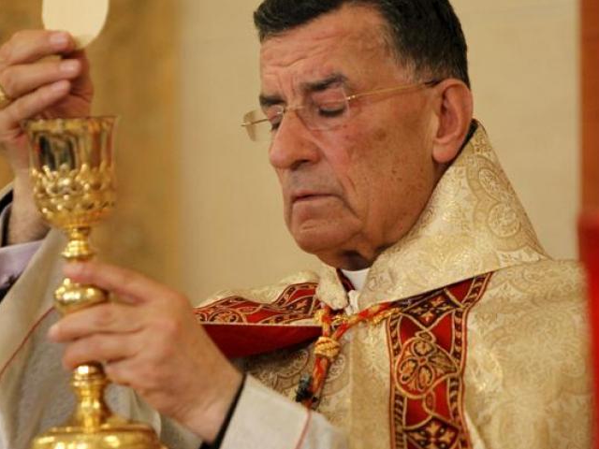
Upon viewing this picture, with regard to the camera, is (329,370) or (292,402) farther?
(329,370)

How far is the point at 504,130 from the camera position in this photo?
31.4ft

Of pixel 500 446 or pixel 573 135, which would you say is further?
pixel 573 135

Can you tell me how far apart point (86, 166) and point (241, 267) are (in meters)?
5.72

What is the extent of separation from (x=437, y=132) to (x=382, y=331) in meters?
0.57

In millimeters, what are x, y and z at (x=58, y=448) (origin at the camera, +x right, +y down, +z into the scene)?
(-353, 328, 4944)

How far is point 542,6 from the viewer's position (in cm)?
951

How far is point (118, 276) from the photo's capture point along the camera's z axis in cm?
503

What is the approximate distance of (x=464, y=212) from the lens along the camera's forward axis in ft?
21.8

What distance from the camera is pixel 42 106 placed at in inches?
215

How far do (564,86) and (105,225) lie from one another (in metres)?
2.26

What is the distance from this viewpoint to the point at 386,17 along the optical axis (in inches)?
268

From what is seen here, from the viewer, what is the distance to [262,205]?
10617mm

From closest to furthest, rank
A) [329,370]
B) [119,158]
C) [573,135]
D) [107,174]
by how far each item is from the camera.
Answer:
[107,174] → [329,370] → [573,135] → [119,158]

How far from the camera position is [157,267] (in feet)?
36.4

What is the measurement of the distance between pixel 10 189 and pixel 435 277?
89cm

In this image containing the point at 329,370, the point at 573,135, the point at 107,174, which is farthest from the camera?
the point at 573,135

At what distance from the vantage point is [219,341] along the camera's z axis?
21.7 feet

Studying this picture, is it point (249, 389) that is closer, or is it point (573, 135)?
point (249, 389)

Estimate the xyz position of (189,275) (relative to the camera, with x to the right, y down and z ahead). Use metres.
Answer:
(-0.36, 0.17, 11.03)

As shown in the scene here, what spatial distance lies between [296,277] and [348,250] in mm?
732

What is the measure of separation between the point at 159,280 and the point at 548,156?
80.0 inches

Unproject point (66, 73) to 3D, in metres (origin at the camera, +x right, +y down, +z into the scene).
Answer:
(-0.37, -0.24, 5.37)
